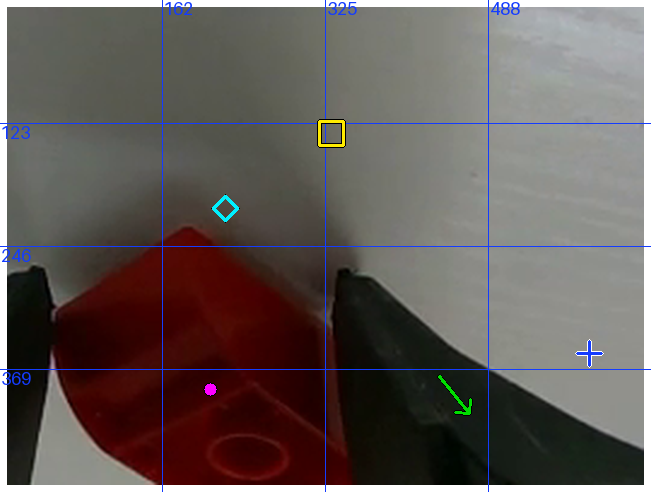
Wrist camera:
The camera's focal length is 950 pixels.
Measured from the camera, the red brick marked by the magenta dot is 0.131 m away.
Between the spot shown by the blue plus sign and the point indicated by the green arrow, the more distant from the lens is the spot shown by the blue plus sign.
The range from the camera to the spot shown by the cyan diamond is 0.142 m.
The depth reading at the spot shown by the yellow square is 0.132 m.
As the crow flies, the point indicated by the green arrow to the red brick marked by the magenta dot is 0.050 m.
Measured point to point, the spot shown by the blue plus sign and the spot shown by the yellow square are 0.062 m apart.
